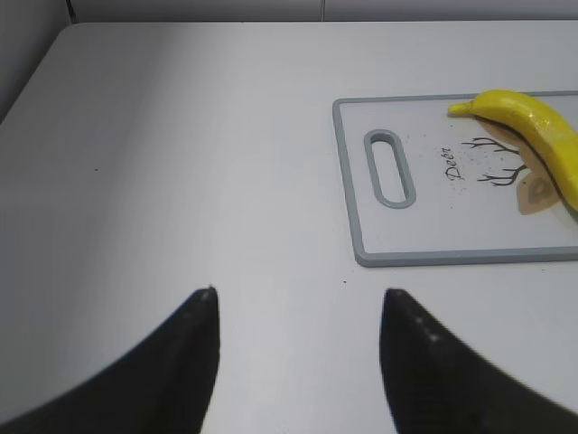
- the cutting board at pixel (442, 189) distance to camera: 44.0 cm
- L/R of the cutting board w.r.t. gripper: Right
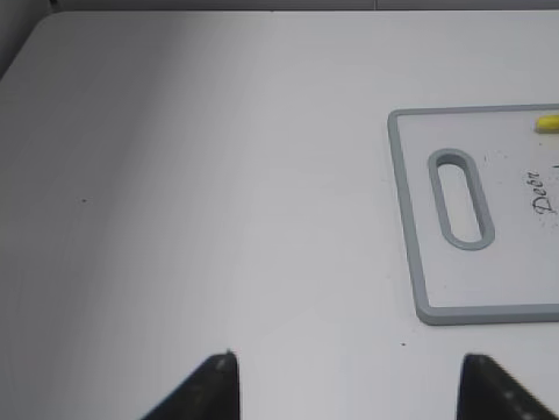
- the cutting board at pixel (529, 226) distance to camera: 44.1 cm
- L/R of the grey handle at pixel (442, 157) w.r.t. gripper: Right
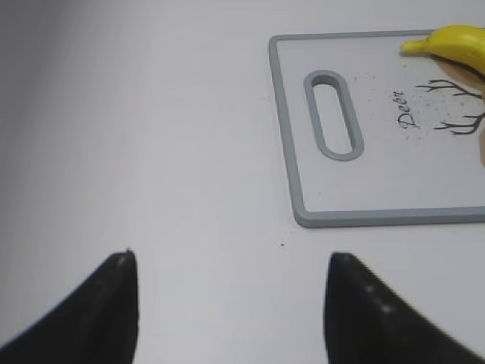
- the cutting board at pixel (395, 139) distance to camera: 44.0 cm
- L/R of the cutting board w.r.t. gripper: Right
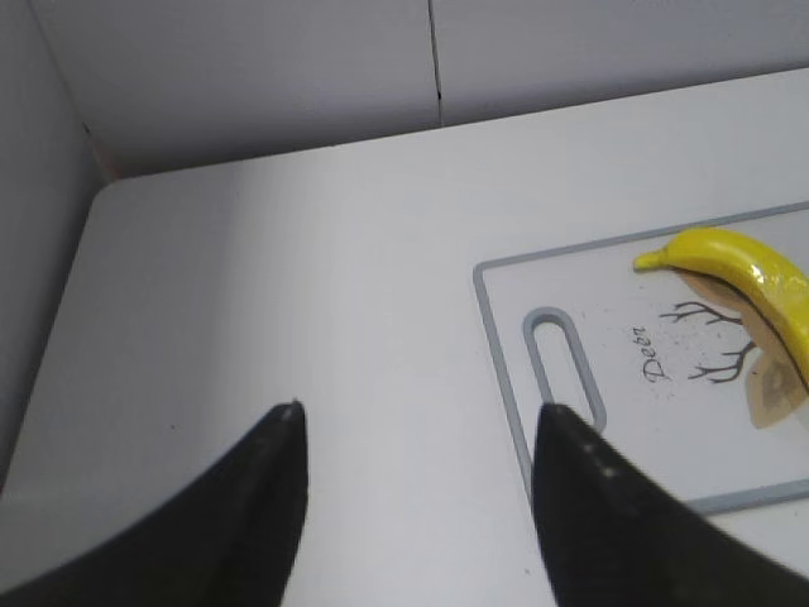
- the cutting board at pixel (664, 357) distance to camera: 46.2 cm
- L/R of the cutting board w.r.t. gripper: Right
